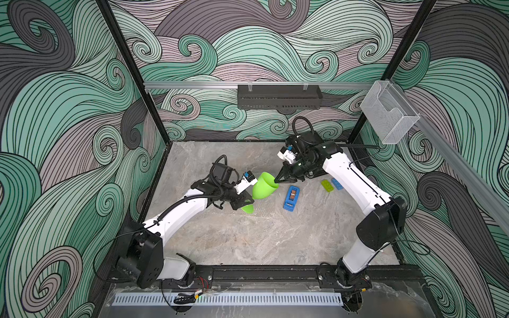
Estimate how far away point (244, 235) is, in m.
0.857
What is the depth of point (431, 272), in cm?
72.4
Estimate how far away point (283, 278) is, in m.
0.759
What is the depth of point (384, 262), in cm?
78.7
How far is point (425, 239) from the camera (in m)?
0.752
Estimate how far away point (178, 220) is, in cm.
48.8
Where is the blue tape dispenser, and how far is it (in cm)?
(292, 197), 93.9 cm
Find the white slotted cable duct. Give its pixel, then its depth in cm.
(307, 298), 71.0 cm
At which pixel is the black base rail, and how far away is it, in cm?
(196, 274), 75.1 cm
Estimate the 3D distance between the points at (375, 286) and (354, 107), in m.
0.861
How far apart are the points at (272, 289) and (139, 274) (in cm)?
51.3
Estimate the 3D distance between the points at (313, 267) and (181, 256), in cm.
51.4
